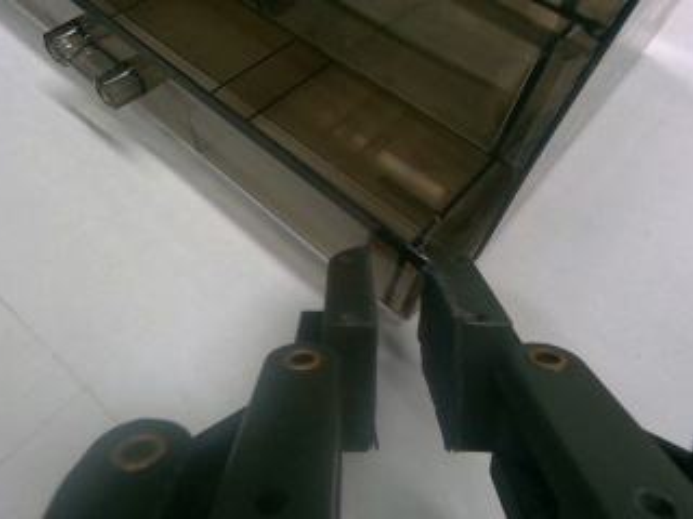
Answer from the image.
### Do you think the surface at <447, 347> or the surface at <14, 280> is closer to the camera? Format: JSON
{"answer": "surface at <447, 347>"}

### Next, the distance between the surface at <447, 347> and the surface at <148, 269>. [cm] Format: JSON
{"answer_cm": 8.9}

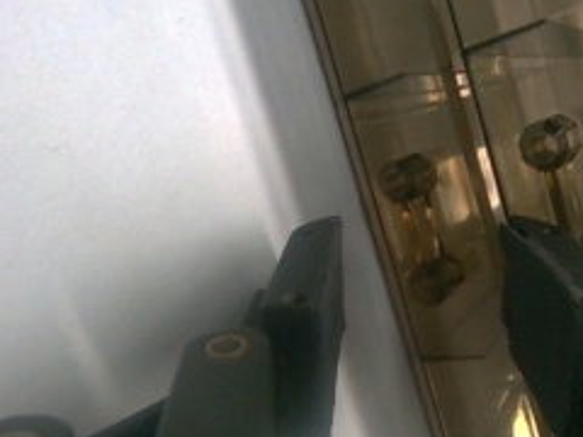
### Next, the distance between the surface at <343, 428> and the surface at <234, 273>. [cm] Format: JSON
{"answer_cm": 4.6}

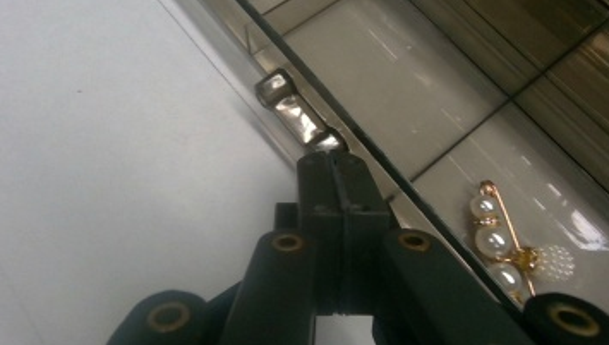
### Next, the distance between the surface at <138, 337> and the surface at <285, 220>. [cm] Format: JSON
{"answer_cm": 4.0}

